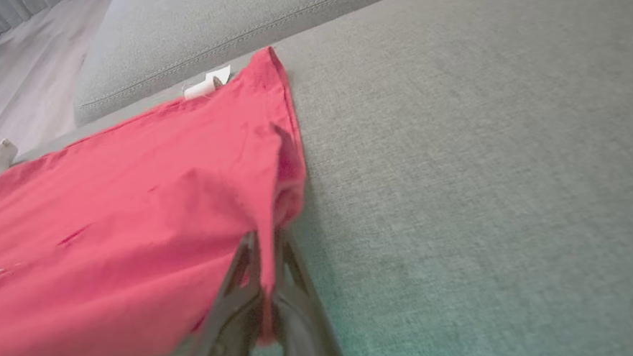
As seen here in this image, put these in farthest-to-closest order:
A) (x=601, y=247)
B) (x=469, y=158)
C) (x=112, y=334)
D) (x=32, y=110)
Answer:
(x=32, y=110), (x=469, y=158), (x=601, y=247), (x=112, y=334)

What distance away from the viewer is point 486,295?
0.443ft

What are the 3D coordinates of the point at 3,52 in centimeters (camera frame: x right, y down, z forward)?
(-235.5, -97.3, 240.5)

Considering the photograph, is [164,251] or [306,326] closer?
[306,326]

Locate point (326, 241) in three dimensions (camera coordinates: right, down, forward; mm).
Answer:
(4, 29, 162)

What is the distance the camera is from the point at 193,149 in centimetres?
21.7

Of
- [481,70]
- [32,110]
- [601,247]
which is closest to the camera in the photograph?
[601,247]

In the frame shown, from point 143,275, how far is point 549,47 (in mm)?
250

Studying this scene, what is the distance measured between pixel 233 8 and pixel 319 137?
362 millimetres

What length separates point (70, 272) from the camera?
0.500 feet

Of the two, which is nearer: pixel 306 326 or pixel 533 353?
pixel 306 326

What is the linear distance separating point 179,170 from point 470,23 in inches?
8.52

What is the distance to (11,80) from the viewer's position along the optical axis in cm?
184.2

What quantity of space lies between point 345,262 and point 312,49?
201 mm

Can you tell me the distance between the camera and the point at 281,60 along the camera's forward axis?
11.62 inches

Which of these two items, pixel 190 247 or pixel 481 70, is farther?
pixel 481 70

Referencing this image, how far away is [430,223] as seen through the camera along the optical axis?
6.25 inches

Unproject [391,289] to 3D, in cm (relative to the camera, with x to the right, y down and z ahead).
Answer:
(3.0, 4.4, 14.2)

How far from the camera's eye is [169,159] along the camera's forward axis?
0.709ft

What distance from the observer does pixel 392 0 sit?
341 mm

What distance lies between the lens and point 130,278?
146 mm

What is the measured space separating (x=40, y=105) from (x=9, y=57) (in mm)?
1324

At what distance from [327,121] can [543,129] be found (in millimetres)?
106
